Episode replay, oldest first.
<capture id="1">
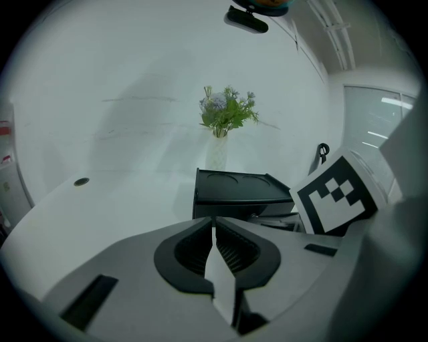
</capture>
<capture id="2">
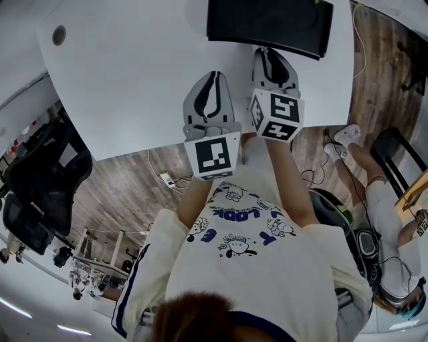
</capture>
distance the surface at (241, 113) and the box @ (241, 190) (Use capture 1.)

Just about 0.193 m.

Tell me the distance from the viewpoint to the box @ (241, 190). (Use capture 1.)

0.205 m from the camera.

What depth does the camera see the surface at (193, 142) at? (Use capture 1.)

Somewhere near 0.404 m.

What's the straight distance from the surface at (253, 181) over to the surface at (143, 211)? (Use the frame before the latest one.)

Roughly 0.288 m in a straight line.

